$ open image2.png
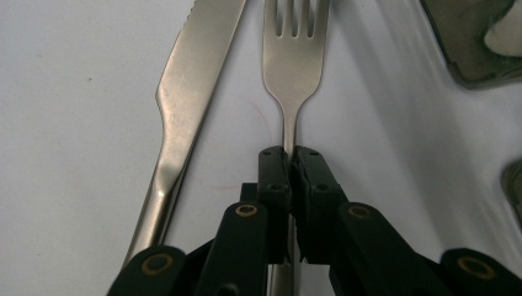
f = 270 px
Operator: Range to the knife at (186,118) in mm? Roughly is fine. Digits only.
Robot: 108
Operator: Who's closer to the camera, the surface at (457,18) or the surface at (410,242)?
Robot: surface at (457,18)
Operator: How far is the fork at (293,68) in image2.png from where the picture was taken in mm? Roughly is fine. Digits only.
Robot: 104
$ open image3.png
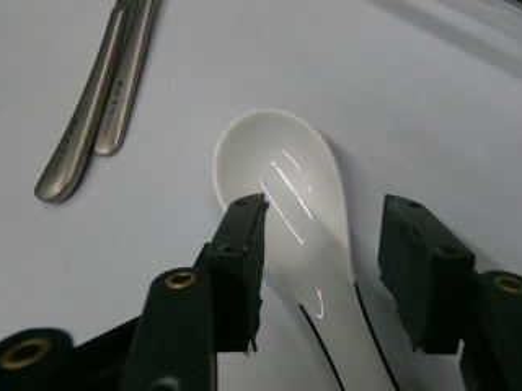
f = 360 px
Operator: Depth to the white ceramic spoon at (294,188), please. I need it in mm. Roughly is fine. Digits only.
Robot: 134
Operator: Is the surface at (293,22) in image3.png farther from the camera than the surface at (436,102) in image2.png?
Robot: Yes
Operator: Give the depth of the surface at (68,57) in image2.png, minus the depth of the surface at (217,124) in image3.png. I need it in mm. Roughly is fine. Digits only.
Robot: -48
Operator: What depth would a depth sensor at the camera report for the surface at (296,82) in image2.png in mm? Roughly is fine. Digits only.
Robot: 105
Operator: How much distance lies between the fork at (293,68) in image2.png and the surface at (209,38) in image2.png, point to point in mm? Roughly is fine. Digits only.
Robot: 35
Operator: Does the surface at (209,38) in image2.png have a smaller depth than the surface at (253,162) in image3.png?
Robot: Yes
